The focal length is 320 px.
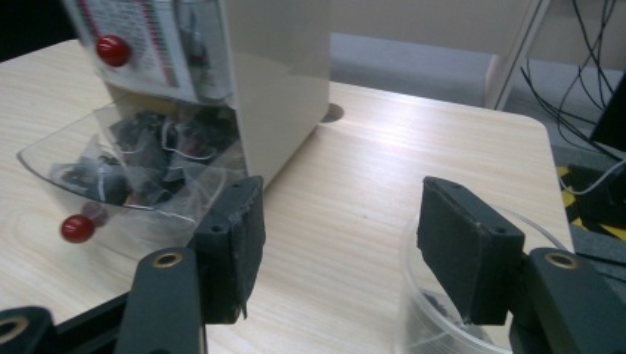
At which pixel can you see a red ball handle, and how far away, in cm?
(76, 227), 18.5 cm

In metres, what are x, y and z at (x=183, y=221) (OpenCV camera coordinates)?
(-0.078, 0.027, 0.193)

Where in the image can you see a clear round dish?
[431, 310]

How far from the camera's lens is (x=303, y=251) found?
0.244 meters

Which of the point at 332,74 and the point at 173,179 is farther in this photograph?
the point at 332,74

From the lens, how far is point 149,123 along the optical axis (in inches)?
10.02

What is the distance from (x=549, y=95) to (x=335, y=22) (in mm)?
1155

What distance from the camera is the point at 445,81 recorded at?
1.840 metres

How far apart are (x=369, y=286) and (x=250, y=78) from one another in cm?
16.0

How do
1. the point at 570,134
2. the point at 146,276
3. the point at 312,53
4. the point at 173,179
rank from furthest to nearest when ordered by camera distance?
1. the point at 570,134
2. the point at 312,53
3. the point at 173,179
4. the point at 146,276

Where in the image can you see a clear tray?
(140,170)

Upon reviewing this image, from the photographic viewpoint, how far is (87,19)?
188 mm

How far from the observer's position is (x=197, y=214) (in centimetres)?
20.1

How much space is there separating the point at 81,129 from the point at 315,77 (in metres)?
0.190

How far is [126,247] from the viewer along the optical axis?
0.661 feet

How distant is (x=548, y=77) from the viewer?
1773mm

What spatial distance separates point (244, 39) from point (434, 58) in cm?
220.6

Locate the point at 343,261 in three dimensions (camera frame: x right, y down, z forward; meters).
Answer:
(0.023, 0.063, 0.237)

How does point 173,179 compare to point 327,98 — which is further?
point 327,98

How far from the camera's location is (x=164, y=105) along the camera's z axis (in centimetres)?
25.5
